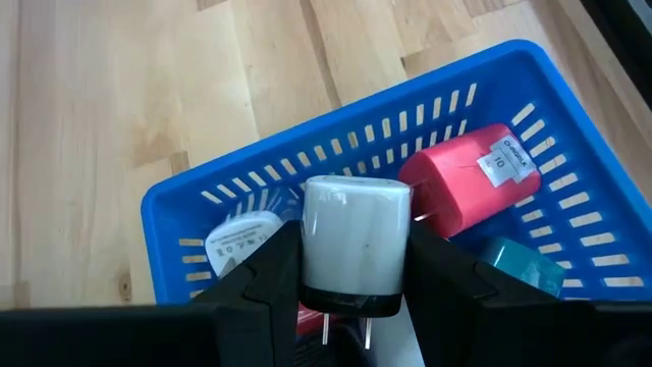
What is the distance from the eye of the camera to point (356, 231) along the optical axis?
89 mm

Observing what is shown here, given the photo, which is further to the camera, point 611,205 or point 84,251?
point 84,251

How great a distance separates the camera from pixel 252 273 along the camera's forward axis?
0.229ft

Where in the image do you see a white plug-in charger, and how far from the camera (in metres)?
(357,237), 0.089 metres

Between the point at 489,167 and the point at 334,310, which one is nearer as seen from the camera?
the point at 334,310

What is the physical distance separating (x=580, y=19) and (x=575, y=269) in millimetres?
128

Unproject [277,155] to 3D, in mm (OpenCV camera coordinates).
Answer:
(-18, -9, 124)

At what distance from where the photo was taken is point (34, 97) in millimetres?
229

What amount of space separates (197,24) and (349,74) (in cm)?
11.1

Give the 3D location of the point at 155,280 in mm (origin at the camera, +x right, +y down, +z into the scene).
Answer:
(-60, 36, 117)

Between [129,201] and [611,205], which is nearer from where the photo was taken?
[611,205]

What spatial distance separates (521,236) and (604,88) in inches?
3.29

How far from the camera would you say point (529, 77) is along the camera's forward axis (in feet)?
0.370

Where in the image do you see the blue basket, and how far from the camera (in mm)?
(540,71), 109 mm

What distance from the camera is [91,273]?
0.187 m

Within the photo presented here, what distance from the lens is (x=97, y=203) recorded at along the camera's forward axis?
0.647ft

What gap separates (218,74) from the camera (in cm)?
20.3

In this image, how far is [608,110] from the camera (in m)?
0.152

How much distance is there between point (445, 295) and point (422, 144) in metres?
0.088
